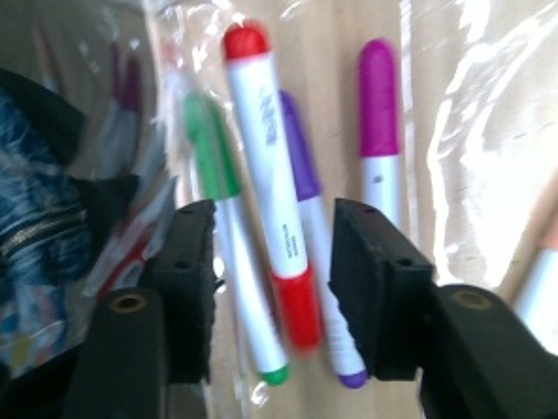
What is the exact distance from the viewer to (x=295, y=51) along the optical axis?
178mm

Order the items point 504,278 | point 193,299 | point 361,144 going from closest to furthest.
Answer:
point 193,299
point 361,144
point 504,278

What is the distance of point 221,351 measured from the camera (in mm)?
197

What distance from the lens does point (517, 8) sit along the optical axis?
7.01 inches

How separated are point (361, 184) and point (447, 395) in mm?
127

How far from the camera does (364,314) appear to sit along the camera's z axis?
8.3 centimetres

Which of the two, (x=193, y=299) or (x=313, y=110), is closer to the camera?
(x=193, y=299)

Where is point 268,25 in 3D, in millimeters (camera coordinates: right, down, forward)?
(-5, -80, 176)

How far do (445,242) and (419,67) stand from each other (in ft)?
0.255

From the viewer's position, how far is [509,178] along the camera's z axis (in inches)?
7.38

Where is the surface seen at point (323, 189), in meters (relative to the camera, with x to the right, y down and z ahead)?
(0.019, -0.009, 0.187)

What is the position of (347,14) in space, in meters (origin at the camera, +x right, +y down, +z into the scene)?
(0.029, -0.083, 0.177)

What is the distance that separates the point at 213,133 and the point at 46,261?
0.399 feet

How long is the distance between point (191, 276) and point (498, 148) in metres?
0.163

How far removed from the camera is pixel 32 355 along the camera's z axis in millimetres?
205

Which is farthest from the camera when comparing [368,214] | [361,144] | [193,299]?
[361,144]

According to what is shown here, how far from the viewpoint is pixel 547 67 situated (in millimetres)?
182

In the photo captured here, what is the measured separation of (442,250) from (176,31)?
153 millimetres

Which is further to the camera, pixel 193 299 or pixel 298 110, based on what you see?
pixel 298 110

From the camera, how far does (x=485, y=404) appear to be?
53 millimetres

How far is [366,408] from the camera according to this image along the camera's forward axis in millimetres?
202

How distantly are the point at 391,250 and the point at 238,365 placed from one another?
142mm

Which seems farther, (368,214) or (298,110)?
(298,110)
